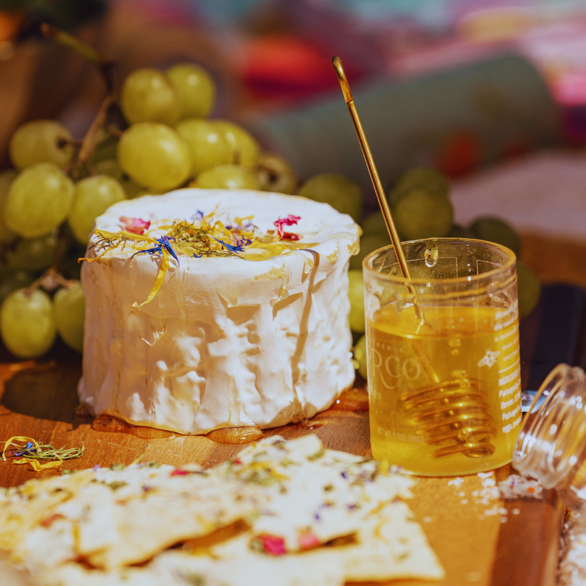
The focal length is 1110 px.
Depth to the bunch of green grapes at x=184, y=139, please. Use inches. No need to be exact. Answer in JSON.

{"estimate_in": 18}

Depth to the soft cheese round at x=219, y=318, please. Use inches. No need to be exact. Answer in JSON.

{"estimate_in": 15}

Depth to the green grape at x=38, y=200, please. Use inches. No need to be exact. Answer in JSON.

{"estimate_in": 17}

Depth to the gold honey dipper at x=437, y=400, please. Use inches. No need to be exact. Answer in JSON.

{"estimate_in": 14}

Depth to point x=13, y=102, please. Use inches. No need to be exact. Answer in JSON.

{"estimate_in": 22}

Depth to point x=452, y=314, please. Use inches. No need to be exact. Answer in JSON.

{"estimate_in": 14}

